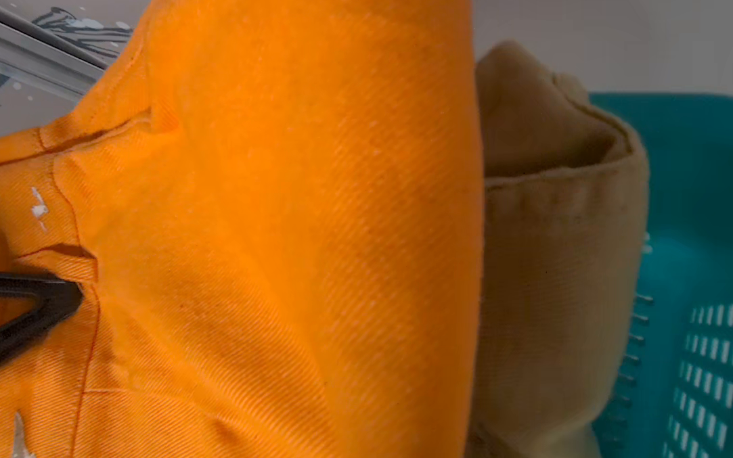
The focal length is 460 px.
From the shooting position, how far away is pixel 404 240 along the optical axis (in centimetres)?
7.1

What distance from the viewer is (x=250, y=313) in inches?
5.97

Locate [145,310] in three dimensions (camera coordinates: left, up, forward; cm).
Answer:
(8.8, -3.1, 18.6)

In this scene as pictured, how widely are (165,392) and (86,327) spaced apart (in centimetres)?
5.9

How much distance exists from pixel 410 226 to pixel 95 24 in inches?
20.87

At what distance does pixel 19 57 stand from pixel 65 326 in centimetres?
42.3

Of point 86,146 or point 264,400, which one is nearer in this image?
point 264,400

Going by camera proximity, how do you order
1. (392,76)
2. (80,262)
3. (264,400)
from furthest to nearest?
(80,262), (264,400), (392,76)

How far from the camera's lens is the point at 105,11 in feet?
1.488

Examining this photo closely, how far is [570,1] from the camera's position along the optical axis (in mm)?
268

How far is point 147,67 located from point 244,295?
90 millimetres

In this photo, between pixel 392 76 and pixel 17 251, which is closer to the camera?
pixel 392 76

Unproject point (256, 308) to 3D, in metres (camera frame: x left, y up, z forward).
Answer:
(0.035, -0.024, 0.150)

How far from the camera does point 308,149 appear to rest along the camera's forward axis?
0.079m

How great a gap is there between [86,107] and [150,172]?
2.09 inches

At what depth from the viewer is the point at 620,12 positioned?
0.812 ft

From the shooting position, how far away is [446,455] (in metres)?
0.067

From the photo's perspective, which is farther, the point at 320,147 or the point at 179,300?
the point at 179,300

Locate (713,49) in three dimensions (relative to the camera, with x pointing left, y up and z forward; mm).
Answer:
(-171, 82, 215)

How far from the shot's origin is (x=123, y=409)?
7.68 inches

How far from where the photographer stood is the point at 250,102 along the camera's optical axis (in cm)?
10.1

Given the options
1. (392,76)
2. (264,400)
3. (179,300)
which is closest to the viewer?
(392,76)

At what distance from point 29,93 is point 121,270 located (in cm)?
44.2
